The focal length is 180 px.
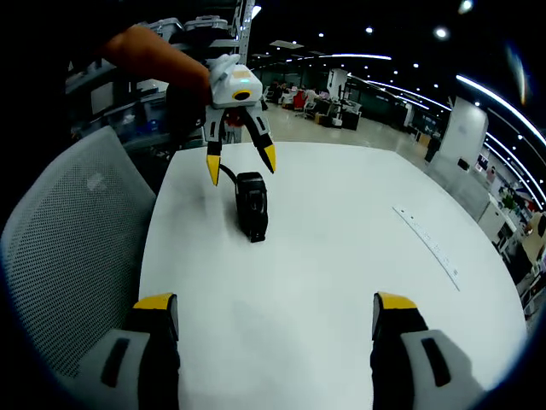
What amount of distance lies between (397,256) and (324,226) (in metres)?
0.17

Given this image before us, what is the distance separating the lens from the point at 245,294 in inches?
8.66

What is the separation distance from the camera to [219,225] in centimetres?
31.0

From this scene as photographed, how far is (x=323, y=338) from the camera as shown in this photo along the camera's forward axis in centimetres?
17.8

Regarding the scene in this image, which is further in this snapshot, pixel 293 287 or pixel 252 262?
pixel 252 262

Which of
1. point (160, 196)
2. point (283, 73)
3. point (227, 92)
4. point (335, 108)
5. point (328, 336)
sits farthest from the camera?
point (283, 73)

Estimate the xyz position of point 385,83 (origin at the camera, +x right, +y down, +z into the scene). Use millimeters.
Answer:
(3820, -4456, 4207)

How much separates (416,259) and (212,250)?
1.312 feet

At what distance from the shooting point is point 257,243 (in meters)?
0.29

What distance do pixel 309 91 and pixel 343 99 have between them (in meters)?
1.04

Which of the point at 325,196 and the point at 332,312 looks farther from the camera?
the point at 325,196

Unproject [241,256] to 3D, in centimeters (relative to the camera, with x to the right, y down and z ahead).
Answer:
(-5.3, 6.9, 26.6)

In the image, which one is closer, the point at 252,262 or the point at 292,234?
the point at 252,262

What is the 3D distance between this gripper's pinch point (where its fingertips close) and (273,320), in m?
0.10

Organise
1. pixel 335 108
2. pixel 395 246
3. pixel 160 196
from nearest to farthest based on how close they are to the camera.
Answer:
pixel 395 246, pixel 160 196, pixel 335 108

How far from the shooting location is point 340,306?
215 millimetres

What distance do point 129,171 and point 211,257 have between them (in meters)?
0.25

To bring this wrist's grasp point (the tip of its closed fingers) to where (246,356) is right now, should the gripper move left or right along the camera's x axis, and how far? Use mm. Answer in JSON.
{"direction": "left", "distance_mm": 38}

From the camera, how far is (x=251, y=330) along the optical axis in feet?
0.60

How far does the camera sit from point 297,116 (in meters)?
4.77

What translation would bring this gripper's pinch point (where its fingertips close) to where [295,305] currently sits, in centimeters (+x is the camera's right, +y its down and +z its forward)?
(2.2, 6.2, 8.9)

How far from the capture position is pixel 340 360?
0.505ft

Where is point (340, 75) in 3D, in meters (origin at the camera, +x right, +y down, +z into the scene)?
(2.188, -4.543, 4.486)

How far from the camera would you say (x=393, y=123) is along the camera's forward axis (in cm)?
472.2

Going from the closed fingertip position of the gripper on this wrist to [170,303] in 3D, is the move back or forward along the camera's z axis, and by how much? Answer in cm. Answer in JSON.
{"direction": "back", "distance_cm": 4.3}

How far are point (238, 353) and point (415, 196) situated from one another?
68.1 centimetres

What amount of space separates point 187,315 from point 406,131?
703.7 centimetres
